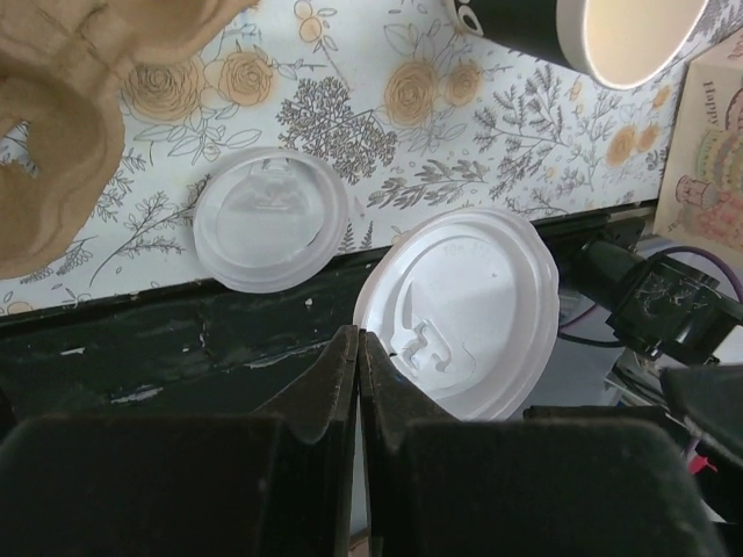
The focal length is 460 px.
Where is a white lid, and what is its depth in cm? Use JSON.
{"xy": [272, 215], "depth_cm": 26.6}
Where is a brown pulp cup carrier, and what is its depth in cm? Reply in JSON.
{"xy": [67, 51], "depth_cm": 15.8}
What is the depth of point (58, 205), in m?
0.181
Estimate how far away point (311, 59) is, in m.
0.244
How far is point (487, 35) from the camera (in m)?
0.252
